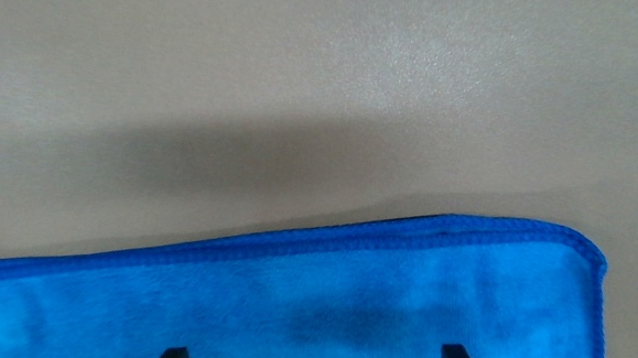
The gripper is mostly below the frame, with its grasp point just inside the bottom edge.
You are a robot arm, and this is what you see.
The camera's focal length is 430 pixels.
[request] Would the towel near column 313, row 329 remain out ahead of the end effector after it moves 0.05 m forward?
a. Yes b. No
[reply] b
